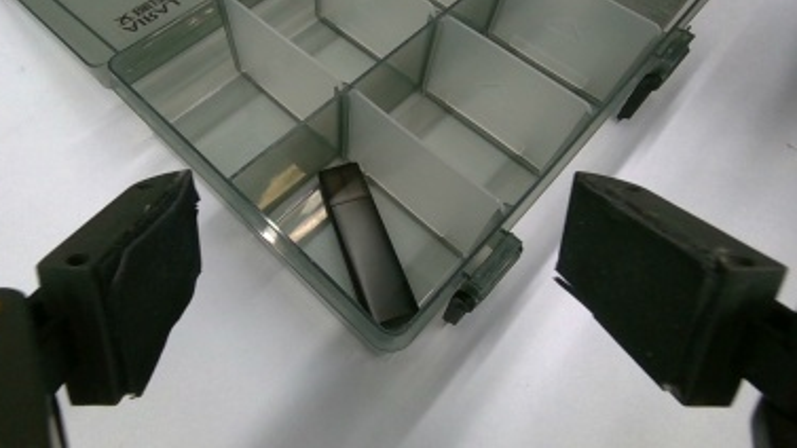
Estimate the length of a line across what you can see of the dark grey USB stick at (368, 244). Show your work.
True size ≈ 1.7 cm
Edges: (343, 255), (388, 237)
Size in pixels = √((388 - 343)² + (255 - 237)²) = 48 px
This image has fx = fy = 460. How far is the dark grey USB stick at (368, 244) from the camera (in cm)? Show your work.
Depth = focal length × true size / size in pixels = 460 × 1.7 / 48 = 16.3 cm
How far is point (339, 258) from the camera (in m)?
0.16
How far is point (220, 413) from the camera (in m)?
0.14
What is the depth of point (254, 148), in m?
0.18
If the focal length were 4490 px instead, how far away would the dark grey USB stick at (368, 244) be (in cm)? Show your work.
Depth = focal length × true size / size in pixels = 4490 × 1.7 / 48 = 159.0 cm
